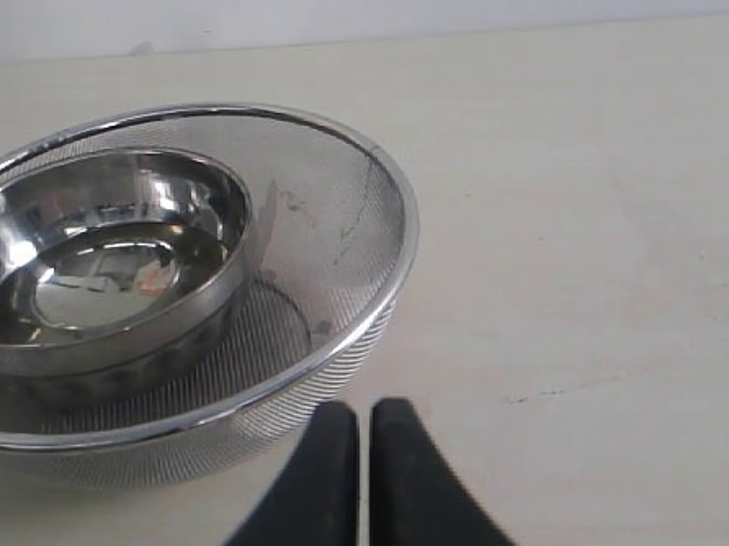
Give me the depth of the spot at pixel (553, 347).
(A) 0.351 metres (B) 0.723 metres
(A)
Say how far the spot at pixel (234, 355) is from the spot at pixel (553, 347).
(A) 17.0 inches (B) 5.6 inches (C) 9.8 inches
(B)
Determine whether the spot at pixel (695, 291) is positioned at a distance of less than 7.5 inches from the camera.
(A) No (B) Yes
(A)
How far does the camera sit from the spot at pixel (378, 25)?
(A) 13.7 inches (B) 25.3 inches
(B)
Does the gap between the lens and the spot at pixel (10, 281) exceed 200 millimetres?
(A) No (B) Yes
(B)
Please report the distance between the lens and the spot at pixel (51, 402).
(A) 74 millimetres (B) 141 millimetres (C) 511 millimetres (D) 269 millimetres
(D)
